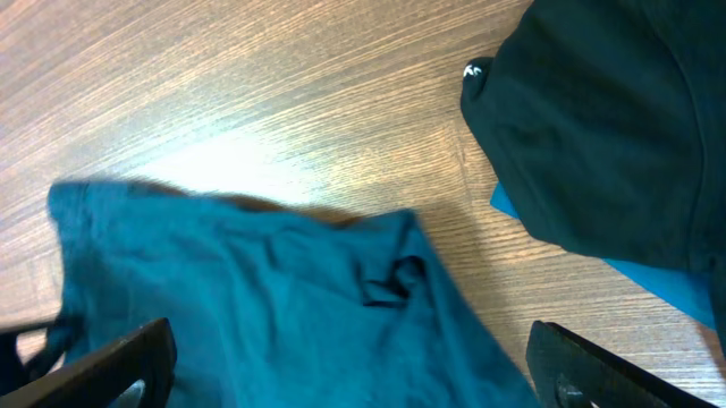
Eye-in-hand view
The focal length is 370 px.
alignment move for the black garment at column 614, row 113?
1: left: 13.4 cm, down: 3.4 cm 2: right: 13.4 cm, up: 3.4 cm 3: left: 13.4 cm, up: 3.4 cm 4: right: 13.4 cm, down: 3.4 cm
2
What is the forward (approach-axis) distance from the jaw tips to the black garment?
1: 3.7 cm 2: 22.7 cm 3: 6.8 cm 4: 12.4 cm
4
